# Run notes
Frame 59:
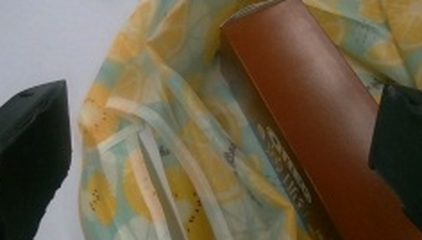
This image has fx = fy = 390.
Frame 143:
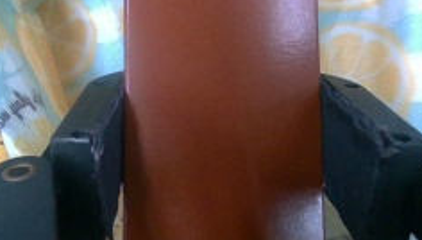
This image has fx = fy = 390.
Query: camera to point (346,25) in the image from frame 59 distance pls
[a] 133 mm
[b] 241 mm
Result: [b]
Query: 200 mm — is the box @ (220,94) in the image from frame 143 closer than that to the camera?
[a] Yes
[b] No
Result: [a]
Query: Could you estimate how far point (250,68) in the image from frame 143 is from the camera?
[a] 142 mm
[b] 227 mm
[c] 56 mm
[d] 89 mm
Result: [d]
